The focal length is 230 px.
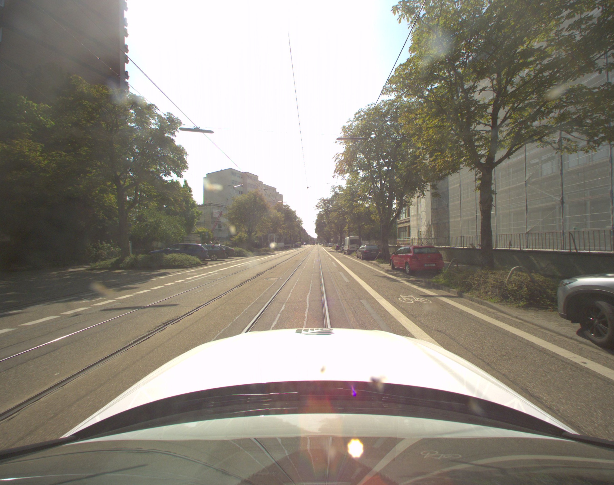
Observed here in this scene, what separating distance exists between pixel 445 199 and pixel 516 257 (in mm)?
21390

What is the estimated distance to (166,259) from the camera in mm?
14827

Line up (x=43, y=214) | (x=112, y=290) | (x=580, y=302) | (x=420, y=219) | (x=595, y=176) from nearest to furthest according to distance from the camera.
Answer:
1. (x=580, y=302)
2. (x=112, y=290)
3. (x=43, y=214)
4. (x=595, y=176)
5. (x=420, y=219)

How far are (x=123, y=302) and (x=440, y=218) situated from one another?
33521mm

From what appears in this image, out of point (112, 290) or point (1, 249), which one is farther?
point (1, 249)

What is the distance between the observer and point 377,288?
760cm

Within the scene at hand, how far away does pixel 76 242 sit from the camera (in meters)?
16.1

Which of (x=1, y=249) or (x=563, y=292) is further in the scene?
(x=1, y=249)

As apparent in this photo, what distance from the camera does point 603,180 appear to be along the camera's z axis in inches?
573

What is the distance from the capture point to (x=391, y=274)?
11237 mm

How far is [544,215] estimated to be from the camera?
54.9 feet

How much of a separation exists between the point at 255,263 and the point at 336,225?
32.3 meters

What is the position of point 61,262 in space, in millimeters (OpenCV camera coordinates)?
(-16016, 1330, 14714)

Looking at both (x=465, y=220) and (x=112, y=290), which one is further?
(x=465, y=220)

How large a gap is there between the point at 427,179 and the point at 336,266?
7.70 metres

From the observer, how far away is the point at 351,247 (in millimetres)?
30558

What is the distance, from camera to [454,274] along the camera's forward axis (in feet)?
27.2

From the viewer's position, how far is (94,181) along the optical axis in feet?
42.9

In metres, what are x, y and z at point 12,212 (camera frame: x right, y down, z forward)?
(-16.11, -1.54, 12.39)

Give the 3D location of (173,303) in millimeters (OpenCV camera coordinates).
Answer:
(-3603, 1616, 6010)

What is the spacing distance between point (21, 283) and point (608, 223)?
96.1 feet

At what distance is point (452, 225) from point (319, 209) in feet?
86.6

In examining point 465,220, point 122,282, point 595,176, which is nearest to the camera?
point 122,282
